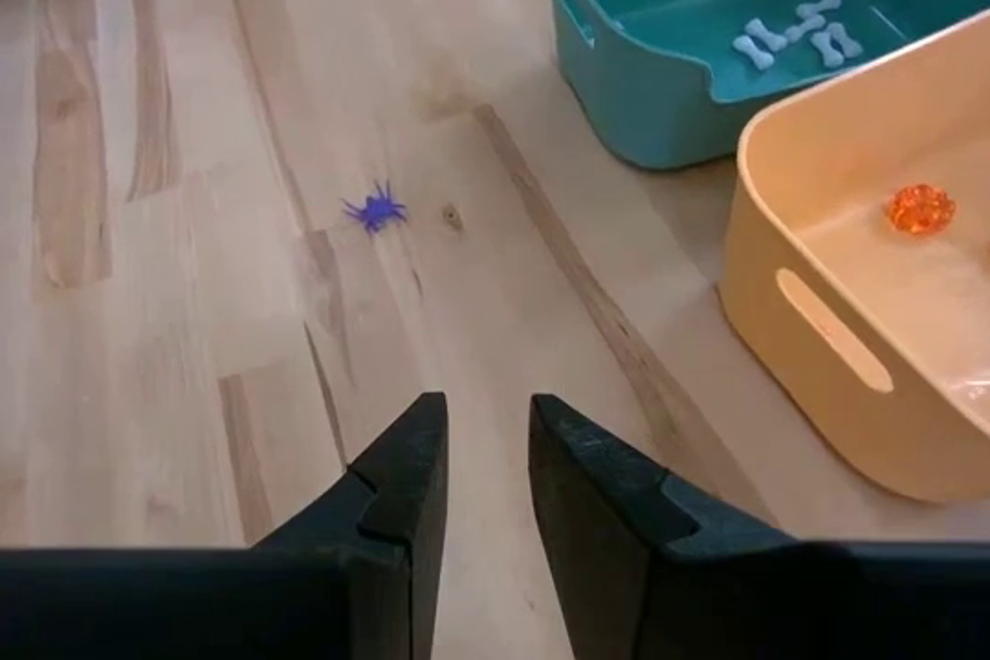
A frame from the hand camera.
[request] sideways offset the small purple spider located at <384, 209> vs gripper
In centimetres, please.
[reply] 4.1 centimetres to the left
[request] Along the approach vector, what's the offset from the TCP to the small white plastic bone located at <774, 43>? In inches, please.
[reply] ~10.2 inches
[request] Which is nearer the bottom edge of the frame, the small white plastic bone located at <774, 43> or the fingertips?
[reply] the fingertips
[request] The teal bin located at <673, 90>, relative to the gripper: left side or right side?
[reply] right
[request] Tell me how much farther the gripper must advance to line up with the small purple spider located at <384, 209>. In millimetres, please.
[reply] ~210 millimetres
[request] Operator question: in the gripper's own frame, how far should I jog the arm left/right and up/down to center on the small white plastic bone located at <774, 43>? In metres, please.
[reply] 0.169 metres to the right / 0.087 metres up
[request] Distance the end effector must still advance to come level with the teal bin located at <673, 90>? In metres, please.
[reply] ~0.162 metres
